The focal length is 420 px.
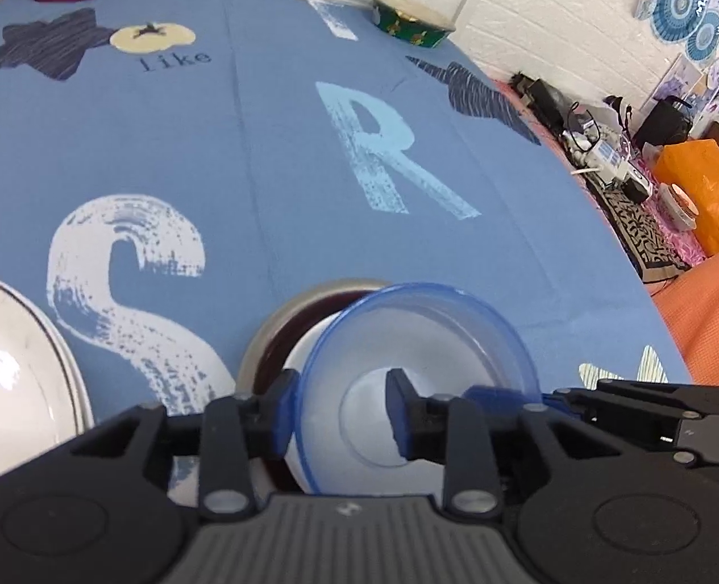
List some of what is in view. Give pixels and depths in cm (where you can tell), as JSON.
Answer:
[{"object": "blue tablecloth", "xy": [283, 153], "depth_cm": 33.1}, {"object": "green tin", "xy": [412, 20], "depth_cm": 58.7}, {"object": "white bowl", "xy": [299, 364]}]

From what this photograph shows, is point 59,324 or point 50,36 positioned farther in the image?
point 50,36

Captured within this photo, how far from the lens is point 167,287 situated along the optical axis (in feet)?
0.745

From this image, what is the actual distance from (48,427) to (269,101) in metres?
0.338

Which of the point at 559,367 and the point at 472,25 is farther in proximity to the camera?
the point at 472,25

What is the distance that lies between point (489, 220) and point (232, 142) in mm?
238

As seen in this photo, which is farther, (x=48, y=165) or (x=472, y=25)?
(x=472, y=25)

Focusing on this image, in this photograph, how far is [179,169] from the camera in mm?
281

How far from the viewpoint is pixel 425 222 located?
34.1cm

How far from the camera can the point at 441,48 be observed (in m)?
0.674

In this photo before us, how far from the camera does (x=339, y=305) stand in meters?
0.211

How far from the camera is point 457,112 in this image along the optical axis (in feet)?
1.663

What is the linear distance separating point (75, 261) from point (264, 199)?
0.459 feet

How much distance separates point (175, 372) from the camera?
0.662 feet

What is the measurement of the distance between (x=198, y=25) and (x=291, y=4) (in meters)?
0.220

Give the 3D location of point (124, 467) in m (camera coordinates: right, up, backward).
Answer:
(-0.043, -0.032, -0.064)

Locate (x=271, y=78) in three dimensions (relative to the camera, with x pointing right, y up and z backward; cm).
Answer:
(-9.2, 22.5, -40.1)

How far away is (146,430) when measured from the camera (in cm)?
8.0
